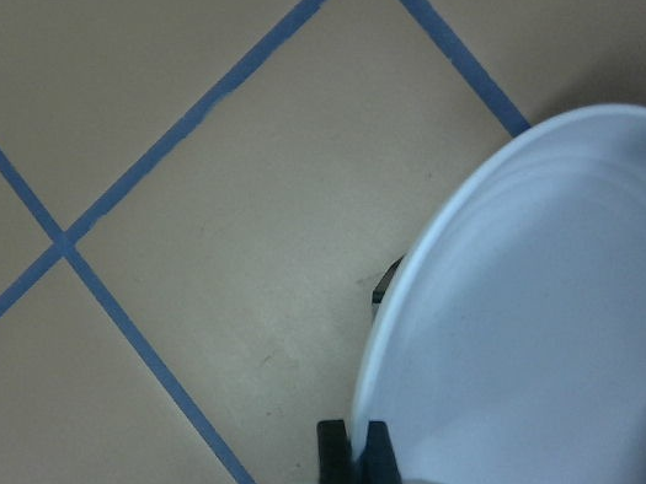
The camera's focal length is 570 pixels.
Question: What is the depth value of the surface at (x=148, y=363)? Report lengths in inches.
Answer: 13.2 inches

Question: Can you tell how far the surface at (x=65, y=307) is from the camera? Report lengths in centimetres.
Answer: 34.4 centimetres

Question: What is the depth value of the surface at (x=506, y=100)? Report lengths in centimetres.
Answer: 27.7 centimetres

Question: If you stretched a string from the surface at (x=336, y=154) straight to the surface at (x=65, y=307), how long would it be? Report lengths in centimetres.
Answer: 19.1 centimetres

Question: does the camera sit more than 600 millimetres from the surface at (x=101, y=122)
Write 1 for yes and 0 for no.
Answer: 0

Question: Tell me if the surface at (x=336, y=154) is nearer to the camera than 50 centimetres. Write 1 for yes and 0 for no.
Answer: 1

